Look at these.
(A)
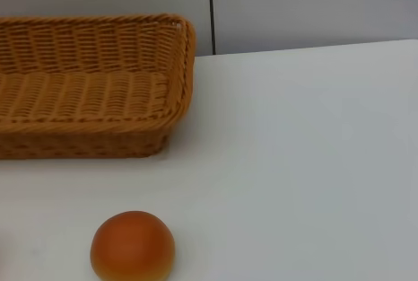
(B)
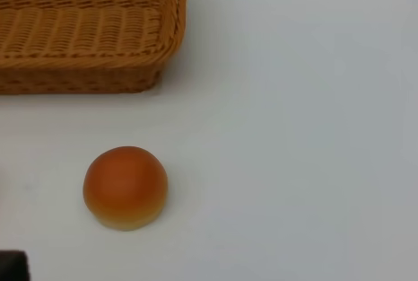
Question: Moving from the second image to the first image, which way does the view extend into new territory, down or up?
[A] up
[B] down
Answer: [A]

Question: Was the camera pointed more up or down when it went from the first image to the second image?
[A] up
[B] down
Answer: [B]

